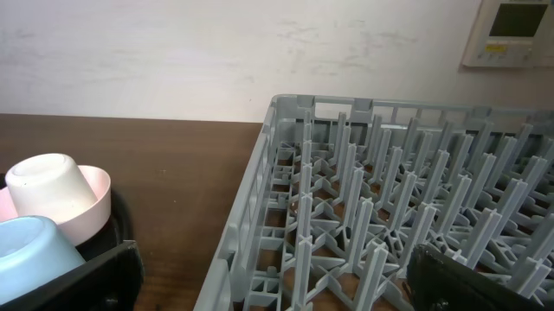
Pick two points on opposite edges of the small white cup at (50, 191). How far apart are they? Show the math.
Real size ≈ 7.5 cm
Endpoints: (33, 157), (64, 220)
Apparent size = √((64 − 33)² + (220 − 157)²) = 70 px
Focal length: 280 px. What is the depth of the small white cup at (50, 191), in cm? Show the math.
Depth = focal length × real size ÷ apparent size = 280 × 7.5 ÷ 70 = 30.0 cm
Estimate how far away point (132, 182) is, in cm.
42.1
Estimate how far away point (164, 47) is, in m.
0.56
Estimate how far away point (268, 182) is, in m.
0.37
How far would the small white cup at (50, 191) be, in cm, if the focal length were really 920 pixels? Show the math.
Depth = focal length × real size ÷ apparent size = 920 × 7.5 ÷ 70 = 98.6 cm
